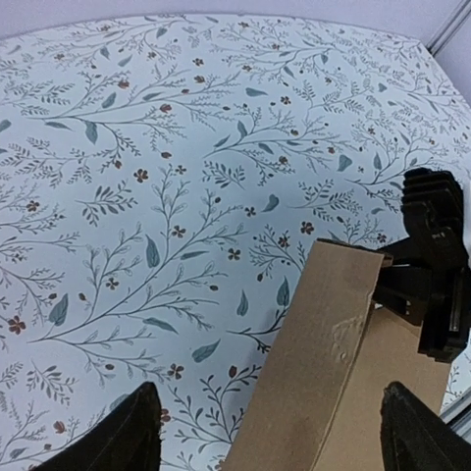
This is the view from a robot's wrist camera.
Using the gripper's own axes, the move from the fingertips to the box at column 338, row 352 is 4 cm to the right, 5 cm down and 7 cm forward.
